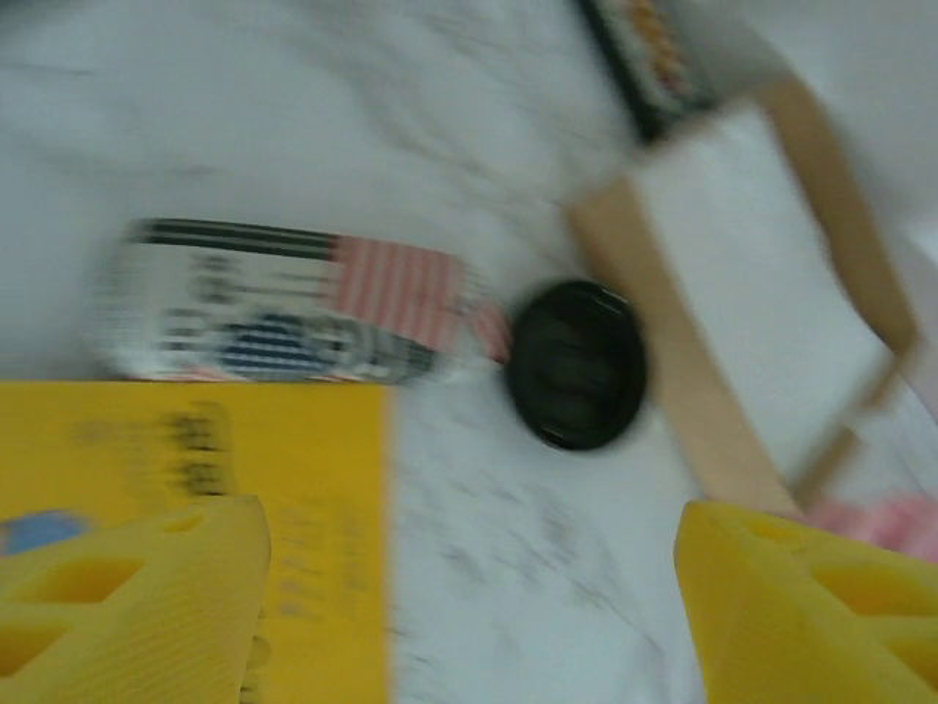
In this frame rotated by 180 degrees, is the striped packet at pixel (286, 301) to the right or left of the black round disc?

right

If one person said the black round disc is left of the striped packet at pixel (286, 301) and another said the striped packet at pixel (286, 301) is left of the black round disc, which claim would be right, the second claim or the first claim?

the second claim

